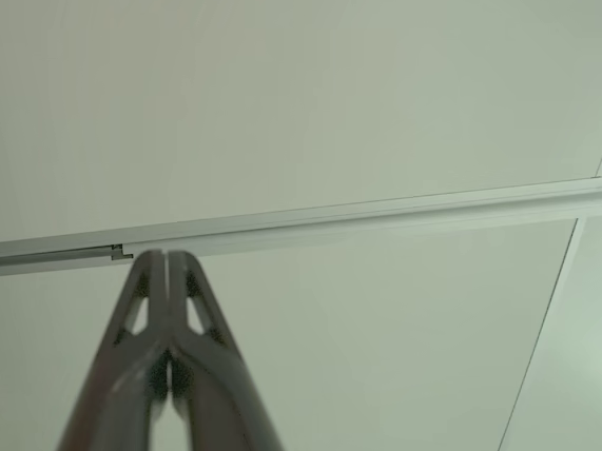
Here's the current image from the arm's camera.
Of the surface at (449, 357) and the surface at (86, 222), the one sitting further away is the surface at (449, 357).
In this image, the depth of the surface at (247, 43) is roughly 0.559 meters.
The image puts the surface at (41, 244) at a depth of 0.627 meters.
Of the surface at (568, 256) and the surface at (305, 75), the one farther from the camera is the surface at (568, 256).
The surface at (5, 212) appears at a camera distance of 0.587 meters.
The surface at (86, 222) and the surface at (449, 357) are 0.612 meters apart.
